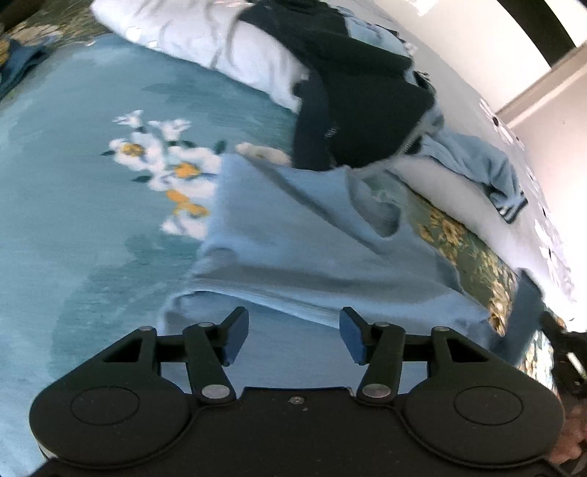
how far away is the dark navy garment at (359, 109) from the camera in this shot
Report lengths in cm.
27.9 centimeters
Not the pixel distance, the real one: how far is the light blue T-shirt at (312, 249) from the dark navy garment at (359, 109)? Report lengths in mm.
169 millimeters
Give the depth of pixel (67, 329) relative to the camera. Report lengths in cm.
15.3 centimeters
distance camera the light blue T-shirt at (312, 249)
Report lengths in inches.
9.9 inches
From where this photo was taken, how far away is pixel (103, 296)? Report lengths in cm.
17.7 centimeters
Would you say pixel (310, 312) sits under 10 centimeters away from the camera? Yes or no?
no
